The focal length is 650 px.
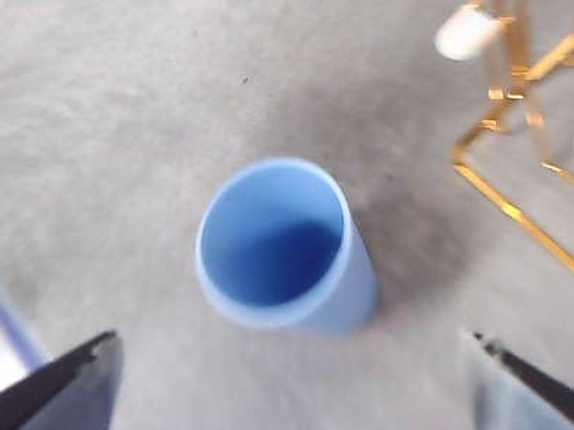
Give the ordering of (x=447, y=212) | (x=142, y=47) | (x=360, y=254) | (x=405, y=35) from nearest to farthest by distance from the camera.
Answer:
(x=360, y=254), (x=447, y=212), (x=405, y=35), (x=142, y=47)

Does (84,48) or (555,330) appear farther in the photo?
(84,48)

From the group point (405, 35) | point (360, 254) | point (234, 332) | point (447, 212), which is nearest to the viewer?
point (360, 254)

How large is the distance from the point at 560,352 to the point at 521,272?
0.157ft

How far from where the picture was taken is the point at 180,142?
0.49 meters

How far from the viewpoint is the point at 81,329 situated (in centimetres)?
46.5

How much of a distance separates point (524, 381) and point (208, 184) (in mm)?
376

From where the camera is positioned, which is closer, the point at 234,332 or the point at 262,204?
the point at 262,204

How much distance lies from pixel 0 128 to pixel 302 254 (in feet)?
1.03

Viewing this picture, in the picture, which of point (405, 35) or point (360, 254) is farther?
point (405, 35)

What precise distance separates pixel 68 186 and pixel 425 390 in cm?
31.5

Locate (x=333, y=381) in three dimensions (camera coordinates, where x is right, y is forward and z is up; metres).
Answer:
(0.028, 0.387, -0.099)

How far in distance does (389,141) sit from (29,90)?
0.33 metres

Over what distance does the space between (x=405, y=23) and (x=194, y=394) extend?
0.942ft

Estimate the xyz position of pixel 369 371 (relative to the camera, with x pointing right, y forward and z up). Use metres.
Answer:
(0.048, 0.381, -0.092)

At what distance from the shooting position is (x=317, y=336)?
400 millimetres

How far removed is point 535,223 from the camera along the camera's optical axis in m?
0.37

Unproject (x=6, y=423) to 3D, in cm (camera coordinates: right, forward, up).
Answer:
(-3.9, 9.1, -2.9)

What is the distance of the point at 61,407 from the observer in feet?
0.33

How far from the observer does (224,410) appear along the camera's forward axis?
0.41m

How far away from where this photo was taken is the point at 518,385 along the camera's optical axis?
0.11 meters

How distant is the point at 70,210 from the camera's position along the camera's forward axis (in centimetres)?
50.7

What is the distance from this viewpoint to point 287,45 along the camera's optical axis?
1.587 feet
